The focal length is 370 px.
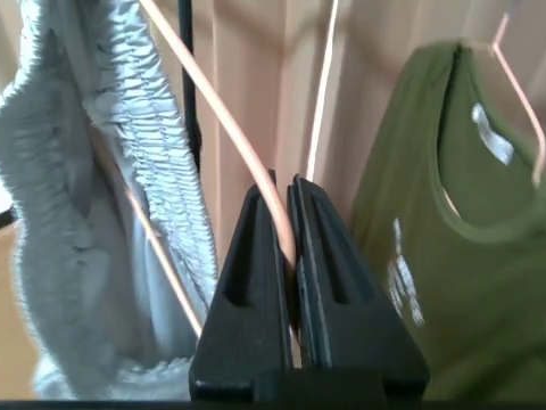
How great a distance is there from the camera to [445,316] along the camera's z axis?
1.130ft

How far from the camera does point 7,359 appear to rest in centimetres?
111.0

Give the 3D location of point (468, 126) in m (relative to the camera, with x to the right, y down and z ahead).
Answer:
(0.180, -0.072, 0.346)

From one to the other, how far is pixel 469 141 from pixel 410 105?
0.346ft

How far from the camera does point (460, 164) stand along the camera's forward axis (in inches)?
13.75

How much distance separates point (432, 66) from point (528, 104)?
10.8cm

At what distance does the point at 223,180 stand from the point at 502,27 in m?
0.516

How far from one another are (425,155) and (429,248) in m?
0.096

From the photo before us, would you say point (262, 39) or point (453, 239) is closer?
point (453, 239)

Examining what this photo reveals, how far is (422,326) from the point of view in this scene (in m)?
0.373

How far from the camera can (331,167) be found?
0.624m

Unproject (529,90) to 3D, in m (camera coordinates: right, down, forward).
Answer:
(0.265, -0.118, 0.389)

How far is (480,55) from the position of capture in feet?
1.287

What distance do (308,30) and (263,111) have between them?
0.506 ft

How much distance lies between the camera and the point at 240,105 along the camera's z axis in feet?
2.036

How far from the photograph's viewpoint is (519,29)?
1.205 ft

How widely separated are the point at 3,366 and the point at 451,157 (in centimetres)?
135.1

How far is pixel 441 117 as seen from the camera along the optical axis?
1.234 feet

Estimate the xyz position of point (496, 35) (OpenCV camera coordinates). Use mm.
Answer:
(226, -171, 379)
